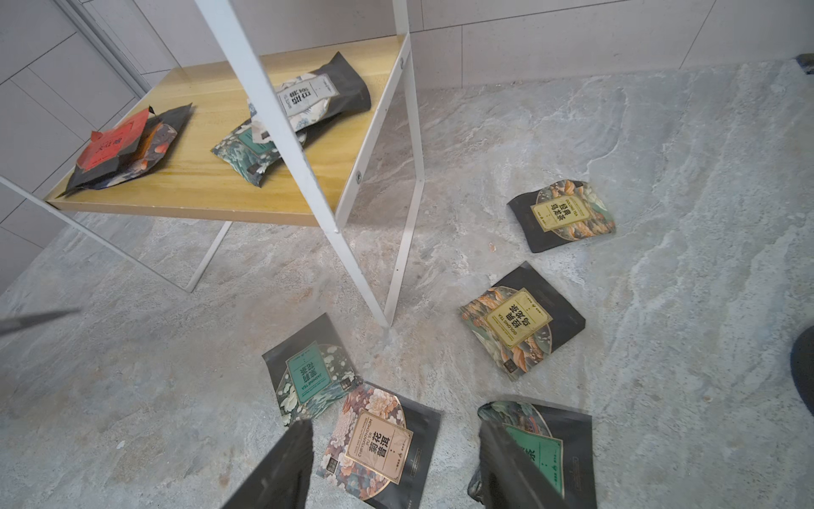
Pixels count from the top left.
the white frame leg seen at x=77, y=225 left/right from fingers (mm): left: 305
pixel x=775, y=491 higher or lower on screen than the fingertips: lower
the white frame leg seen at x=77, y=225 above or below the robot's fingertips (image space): above
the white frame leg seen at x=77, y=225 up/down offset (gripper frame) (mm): up: 3
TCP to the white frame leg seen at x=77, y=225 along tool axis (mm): 196
